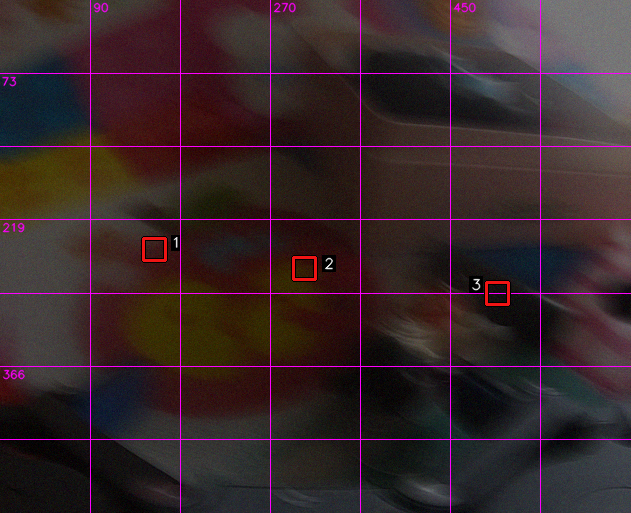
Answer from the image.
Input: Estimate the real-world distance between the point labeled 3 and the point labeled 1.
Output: Approximately 159 millimeters
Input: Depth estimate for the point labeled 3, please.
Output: Approximately 187 millimeters
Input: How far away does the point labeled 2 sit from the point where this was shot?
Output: Approximately 209 millimeters
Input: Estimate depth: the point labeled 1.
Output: Approximately 209 millimeters
